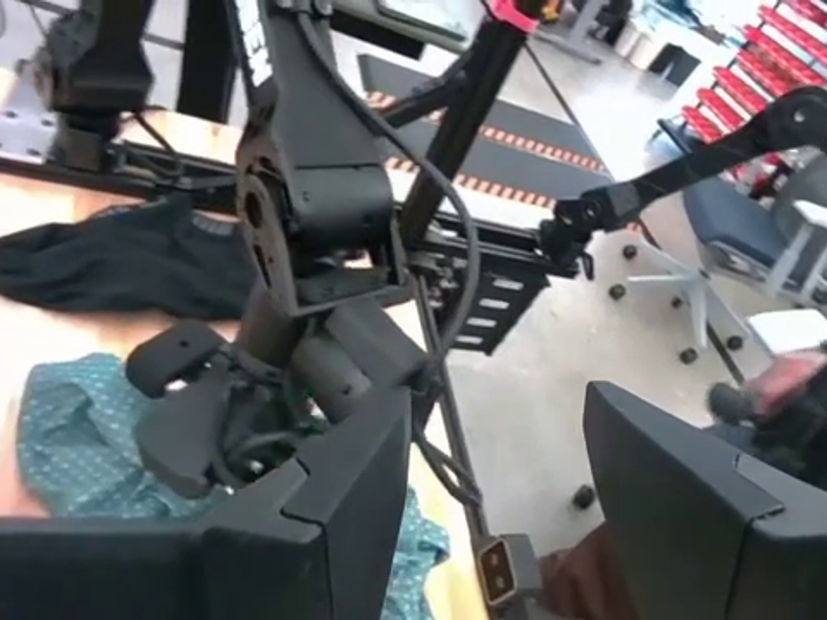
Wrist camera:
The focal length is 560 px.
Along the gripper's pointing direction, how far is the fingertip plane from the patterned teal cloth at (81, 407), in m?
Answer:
0.269m.
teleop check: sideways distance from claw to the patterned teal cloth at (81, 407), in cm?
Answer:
Left 28.9cm.
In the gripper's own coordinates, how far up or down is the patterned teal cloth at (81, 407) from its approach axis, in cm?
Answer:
Down 15.1cm.
